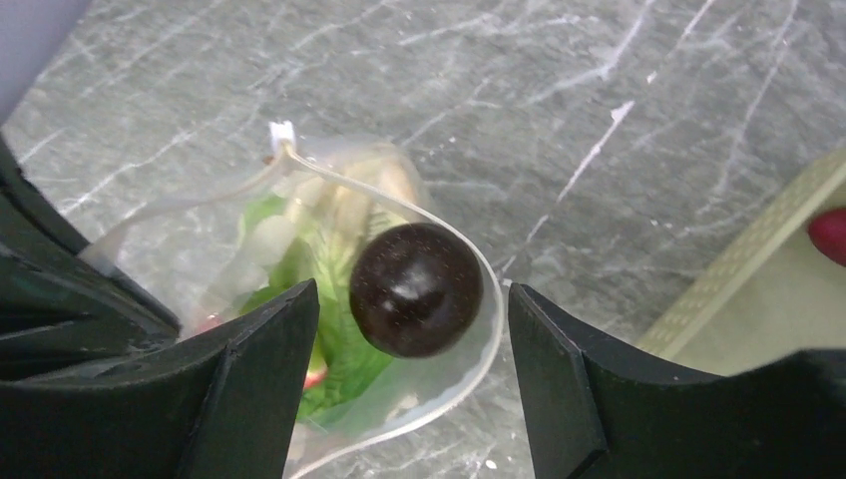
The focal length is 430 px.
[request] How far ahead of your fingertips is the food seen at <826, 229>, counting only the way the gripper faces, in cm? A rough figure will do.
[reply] 11 cm
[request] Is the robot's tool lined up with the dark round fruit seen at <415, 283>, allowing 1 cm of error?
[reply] no
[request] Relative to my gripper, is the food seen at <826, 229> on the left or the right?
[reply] right
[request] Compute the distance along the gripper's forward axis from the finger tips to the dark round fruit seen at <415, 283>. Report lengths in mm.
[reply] 21 mm
